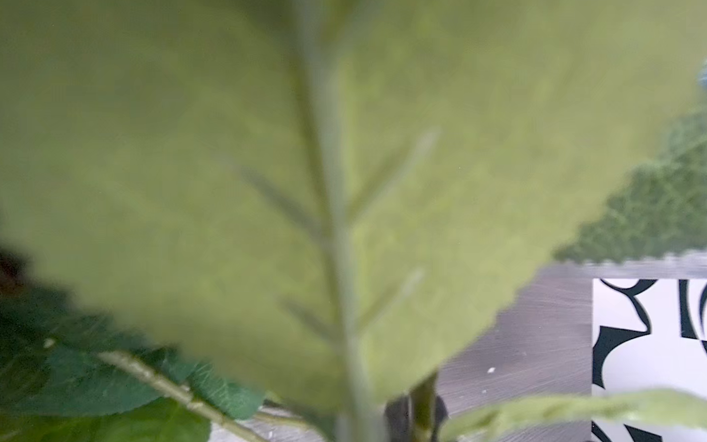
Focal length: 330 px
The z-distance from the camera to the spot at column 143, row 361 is 13.4 cm.
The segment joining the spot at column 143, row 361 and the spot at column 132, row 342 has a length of 0.9 cm.
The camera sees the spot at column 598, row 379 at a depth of 59.3 cm.
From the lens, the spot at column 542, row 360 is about 41.7 cm away.
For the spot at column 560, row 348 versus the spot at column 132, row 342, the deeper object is the spot at column 560, row 348.
